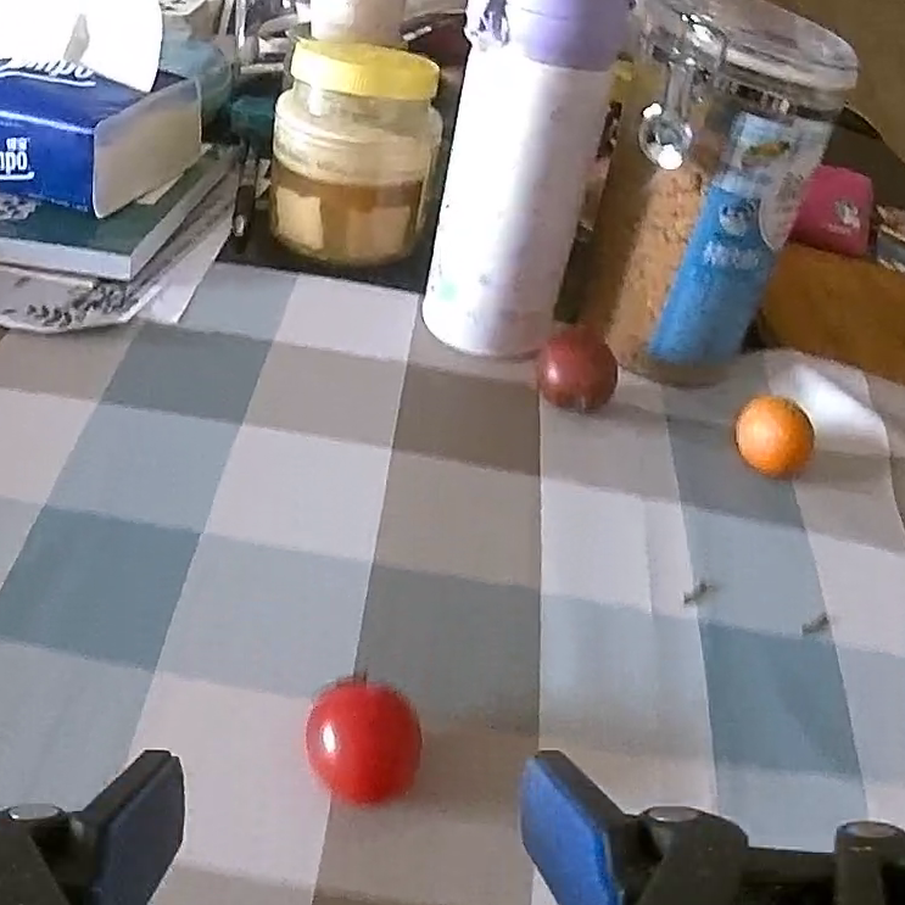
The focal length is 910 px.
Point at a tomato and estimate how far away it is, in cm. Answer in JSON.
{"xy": [366, 739], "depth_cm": 25.9}
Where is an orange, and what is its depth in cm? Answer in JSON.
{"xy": [772, 431], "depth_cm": 39.3}
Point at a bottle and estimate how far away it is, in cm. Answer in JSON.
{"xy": [548, 24], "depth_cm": 31.9}
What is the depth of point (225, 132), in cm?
57.0
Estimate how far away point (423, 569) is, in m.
0.343
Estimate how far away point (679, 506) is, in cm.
38.4
